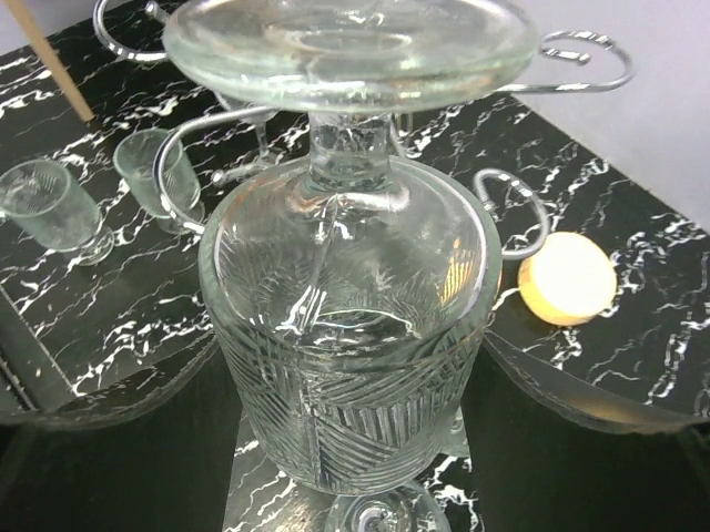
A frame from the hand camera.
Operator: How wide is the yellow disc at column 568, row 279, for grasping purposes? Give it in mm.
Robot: approximately 111 millimetres
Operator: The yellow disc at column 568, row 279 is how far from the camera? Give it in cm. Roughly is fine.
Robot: approximately 50 centimetres
